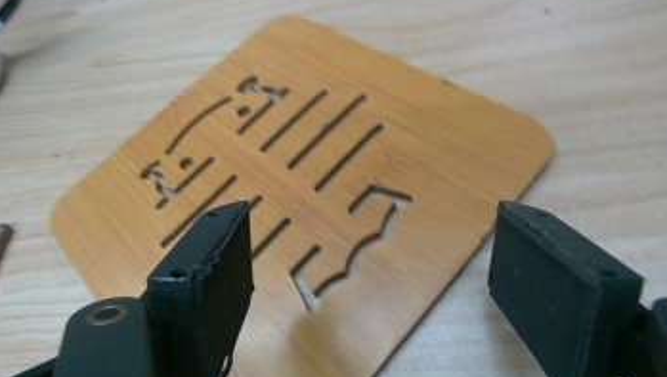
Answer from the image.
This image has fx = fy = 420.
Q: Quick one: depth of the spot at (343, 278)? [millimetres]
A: Roughly 127 millimeters from the viewpoint.
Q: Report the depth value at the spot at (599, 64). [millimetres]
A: Looks like 147 millimeters.
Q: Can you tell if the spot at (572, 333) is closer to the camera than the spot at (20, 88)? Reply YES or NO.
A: YES
